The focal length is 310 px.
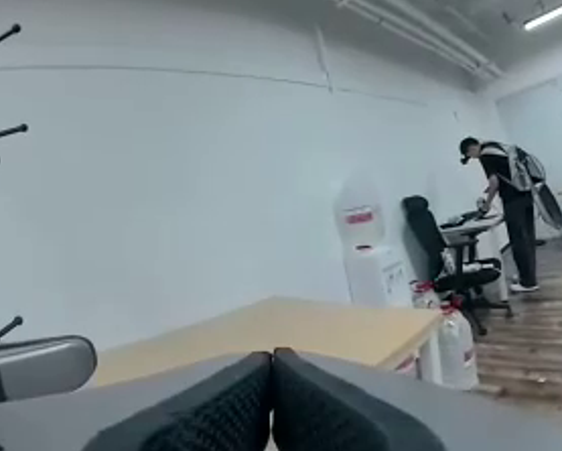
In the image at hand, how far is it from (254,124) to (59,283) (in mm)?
1508

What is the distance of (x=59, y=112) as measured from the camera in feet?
4.200

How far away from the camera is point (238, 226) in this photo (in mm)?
1835

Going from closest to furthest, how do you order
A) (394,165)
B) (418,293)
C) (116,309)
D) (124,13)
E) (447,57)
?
(116,309), (124,13), (418,293), (394,165), (447,57)

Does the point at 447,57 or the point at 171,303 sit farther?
the point at 447,57

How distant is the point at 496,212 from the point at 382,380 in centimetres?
365.7

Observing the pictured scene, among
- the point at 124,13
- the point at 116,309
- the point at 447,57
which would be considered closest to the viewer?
the point at 116,309

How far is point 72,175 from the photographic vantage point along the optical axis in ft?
4.270

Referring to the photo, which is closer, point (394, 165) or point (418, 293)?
point (418, 293)

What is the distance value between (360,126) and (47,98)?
2446 millimetres

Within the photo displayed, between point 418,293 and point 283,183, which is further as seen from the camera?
point 418,293

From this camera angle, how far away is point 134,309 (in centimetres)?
141.6

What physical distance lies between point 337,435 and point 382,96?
346.2 cm

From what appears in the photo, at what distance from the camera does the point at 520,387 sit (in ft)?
4.741

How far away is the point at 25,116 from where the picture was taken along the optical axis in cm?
117.3

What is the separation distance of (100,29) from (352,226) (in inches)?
84.88

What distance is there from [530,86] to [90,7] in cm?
611.0

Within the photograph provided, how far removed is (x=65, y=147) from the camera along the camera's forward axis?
4.235 feet

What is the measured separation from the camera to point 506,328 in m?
2.203

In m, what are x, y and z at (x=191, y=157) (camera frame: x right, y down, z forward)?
(-0.519, -0.392, 1.708)

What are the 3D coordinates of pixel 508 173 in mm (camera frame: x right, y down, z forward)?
(2304, -484, 2698)

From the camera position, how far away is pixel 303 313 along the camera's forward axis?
4.845ft

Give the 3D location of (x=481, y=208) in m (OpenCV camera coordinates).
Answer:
(2.098, -0.151, 2.906)
